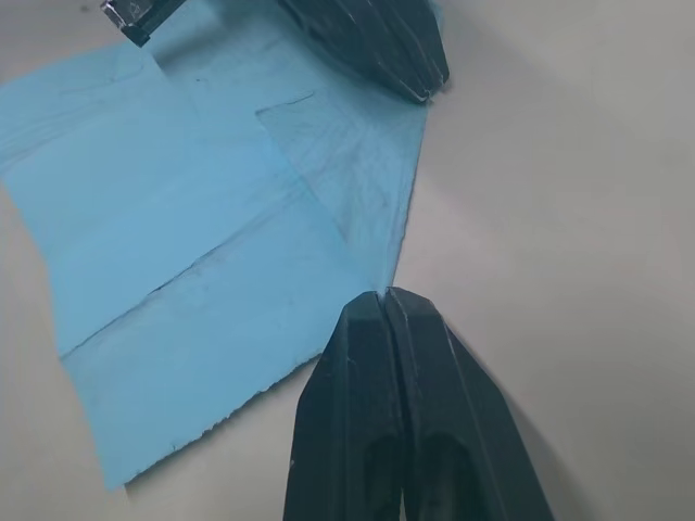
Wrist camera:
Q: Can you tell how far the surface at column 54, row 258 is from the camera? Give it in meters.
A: 0.121
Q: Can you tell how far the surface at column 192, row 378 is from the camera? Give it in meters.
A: 0.097
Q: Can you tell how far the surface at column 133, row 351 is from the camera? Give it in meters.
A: 0.103
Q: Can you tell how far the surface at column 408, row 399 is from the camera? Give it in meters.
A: 0.063
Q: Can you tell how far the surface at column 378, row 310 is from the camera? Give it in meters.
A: 0.081
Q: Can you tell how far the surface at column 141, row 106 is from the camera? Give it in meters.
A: 0.143
